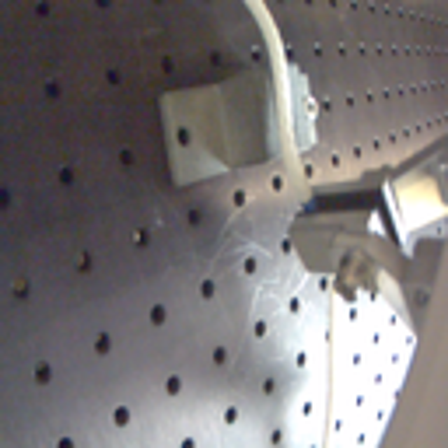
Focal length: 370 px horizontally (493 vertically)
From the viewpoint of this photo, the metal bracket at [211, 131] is 15.4 cm away.
